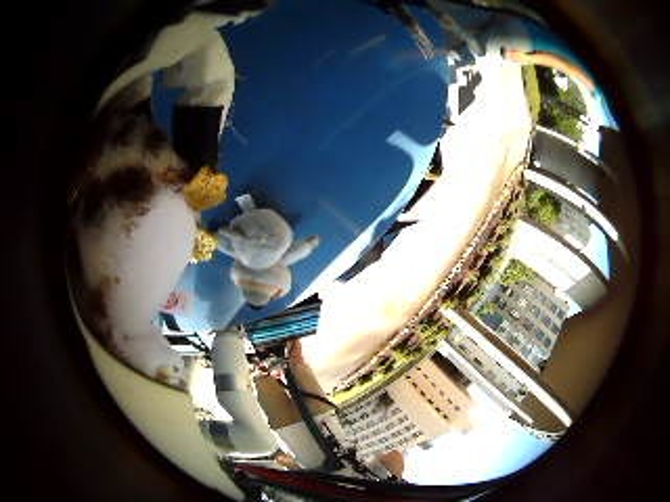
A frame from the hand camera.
> Tell me the distance between the camera and the point at (x=365, y=283). In m, please. A rough figure will do.
2.0m
> what is distance of the point at (x=375, y=239) to the camera
In m, please. A rough figure will do.
0.4m
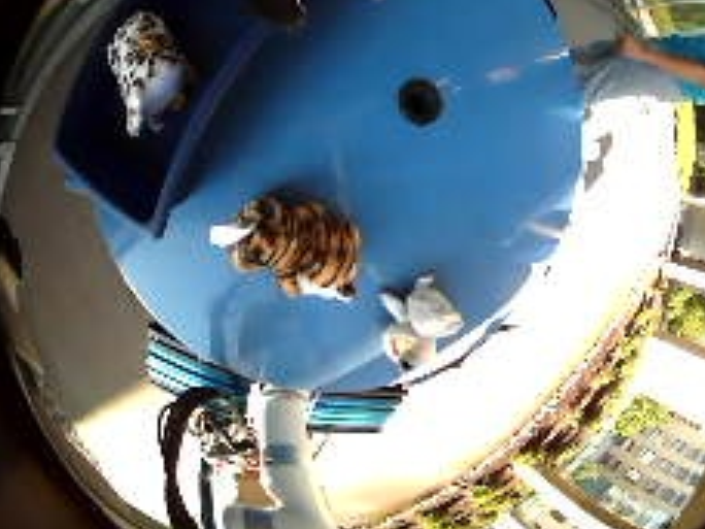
> Tell me the distance between the camera and the point at (x=357, y=382). In m, please. A rough figure will do.
0.5m
> what is distance of the point at (x=270, y=298) to the camera
In m, please. A rough figure will do.
0.4m
